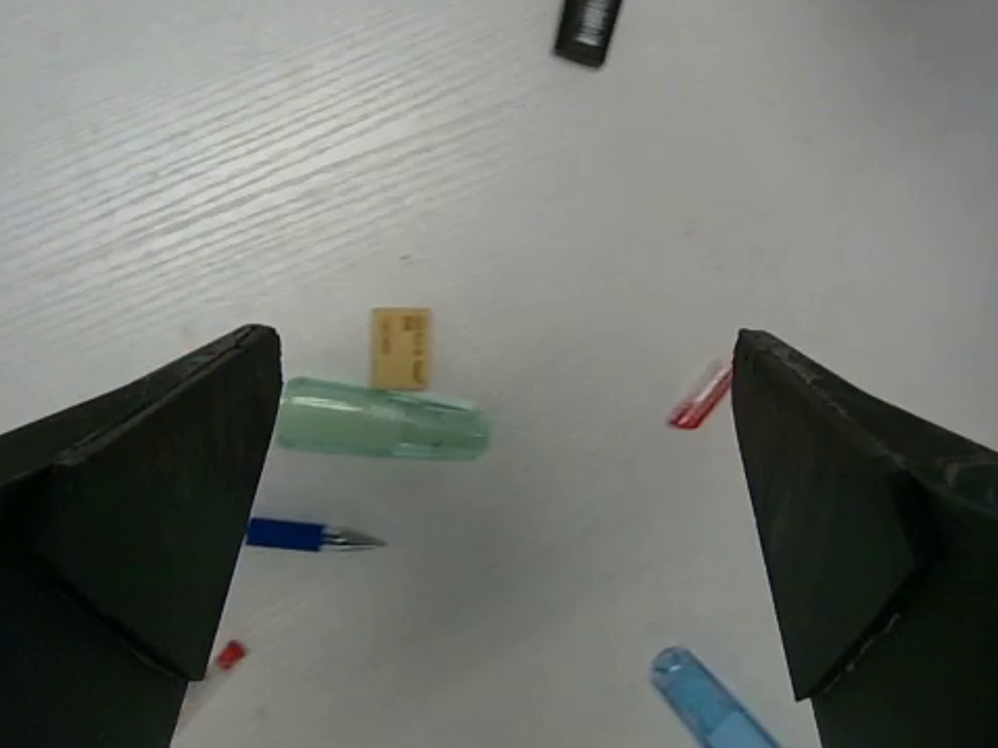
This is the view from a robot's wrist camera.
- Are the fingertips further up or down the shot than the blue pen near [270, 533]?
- The fingertips are further up in the shot.
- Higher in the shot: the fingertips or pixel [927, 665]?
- The fingertips are higher in the shot.
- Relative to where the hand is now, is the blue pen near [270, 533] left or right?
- I'm going with left.
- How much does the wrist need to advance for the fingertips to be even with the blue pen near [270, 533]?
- About 35 mm.
